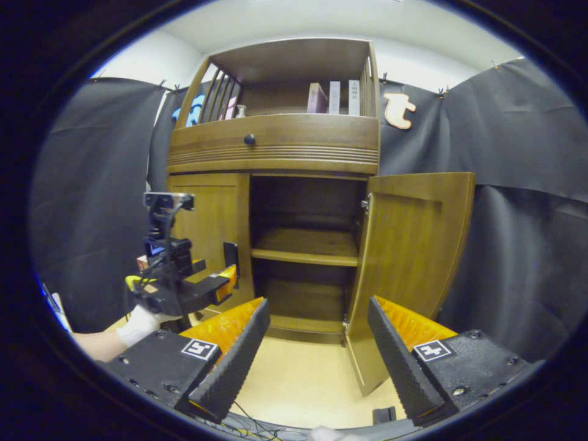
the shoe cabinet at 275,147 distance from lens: 16.4 in
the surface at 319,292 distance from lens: 29.6 in
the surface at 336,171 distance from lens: 15.8 in
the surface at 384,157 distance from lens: 35.0 in
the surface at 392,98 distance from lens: 32.3 in
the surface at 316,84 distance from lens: 24.0 in
